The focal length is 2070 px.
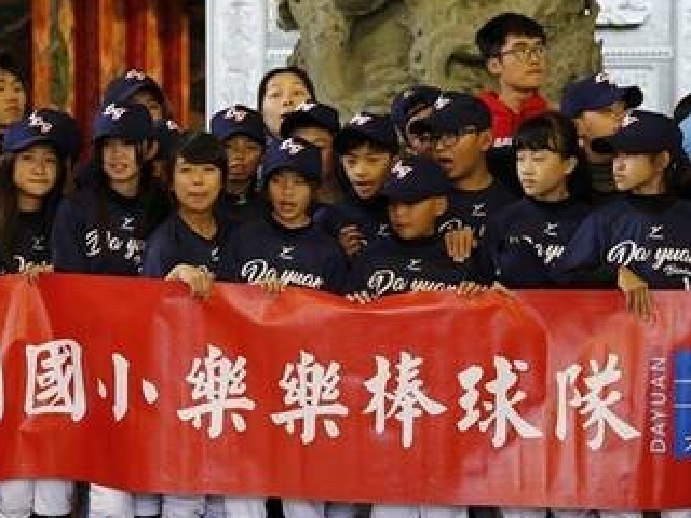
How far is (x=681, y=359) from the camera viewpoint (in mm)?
6881

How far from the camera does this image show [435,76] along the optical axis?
8843 millimetres

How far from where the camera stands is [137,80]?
8.01 meters

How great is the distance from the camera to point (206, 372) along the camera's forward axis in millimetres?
7079

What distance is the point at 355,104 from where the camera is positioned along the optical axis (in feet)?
29.5

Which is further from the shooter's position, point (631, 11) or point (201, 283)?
point (631, 11)

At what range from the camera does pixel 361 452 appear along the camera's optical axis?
23.0 ft

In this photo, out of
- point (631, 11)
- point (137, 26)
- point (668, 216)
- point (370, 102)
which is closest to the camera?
point (668, 216)

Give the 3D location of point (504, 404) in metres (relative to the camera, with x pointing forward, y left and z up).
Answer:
(6.98, -0.53, -0.49)

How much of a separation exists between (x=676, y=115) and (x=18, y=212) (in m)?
2.76

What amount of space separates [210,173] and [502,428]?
1.32 m

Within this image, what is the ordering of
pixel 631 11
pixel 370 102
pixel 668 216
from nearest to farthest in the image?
pixel 668 216, pixel 370 102, pixel 631 11

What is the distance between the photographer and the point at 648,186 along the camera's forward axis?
22.5 feet

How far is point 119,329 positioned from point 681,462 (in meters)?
1.95

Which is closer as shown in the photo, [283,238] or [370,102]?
[283,238]

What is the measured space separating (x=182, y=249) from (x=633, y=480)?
172cm

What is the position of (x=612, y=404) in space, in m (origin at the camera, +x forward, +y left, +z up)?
(6.92, -0.89, -0.49)

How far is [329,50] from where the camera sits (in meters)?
9.00

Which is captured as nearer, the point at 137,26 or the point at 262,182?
the point at 262,182

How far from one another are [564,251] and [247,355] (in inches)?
44.9

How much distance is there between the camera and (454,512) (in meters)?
6.99

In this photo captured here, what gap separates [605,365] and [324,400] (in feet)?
3.12

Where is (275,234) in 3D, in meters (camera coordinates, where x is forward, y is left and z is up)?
(7.16, 0.24, 0.09)
